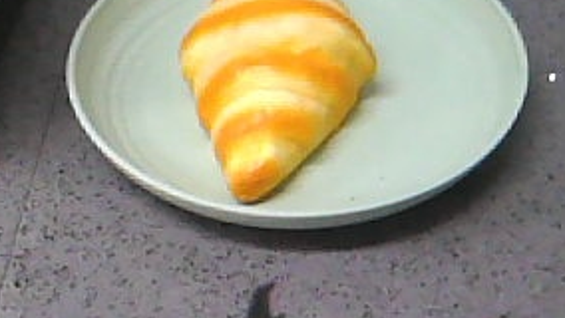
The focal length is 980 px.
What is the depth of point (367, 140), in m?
0.413
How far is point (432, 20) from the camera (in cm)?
45.9
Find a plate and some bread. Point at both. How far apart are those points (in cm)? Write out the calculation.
Plate: pixel (440, 102), depth ≈ 42.5 cm
Bread: pixel (277, 60), depth ≈ 39.3 cm
Difference across the image ≈ 7.4 cm
Depth difference = 42.5 − 39.3 = 3.2 cm
Total distance = √(difference across the image² + depth difference²) = √(7.4² + 3.2²) = 8.1 cm
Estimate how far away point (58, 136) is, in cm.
43.2
